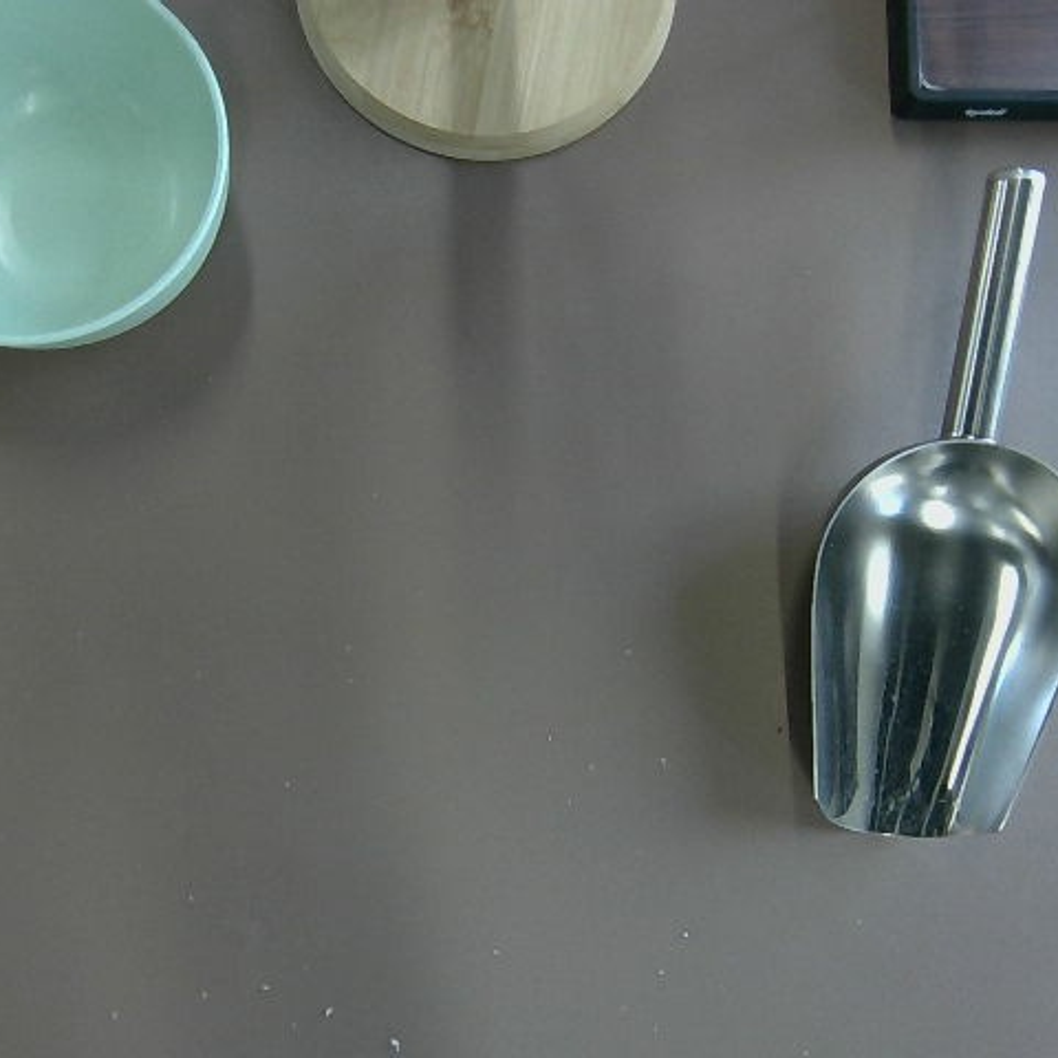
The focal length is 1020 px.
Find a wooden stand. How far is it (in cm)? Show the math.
Pixel: (481, 67)
Edges: (329, 80), (644, 80)
Span in pixels = 644 - 329 = 315 px
True span ≈ 12.3 cm
Depth = focal length · true span / span in pixels = 1020 · 12.3 / 315 = 39.8 cm
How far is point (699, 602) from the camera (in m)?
0.391
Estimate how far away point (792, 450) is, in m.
0.396
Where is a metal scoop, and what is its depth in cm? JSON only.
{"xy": [955, 638], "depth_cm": 37.0}
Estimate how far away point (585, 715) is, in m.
0.386
